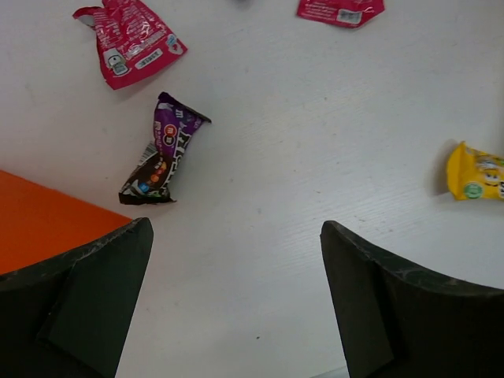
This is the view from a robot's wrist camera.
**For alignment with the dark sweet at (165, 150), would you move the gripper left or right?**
left

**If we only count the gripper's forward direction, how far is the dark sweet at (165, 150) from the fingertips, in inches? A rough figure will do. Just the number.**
5

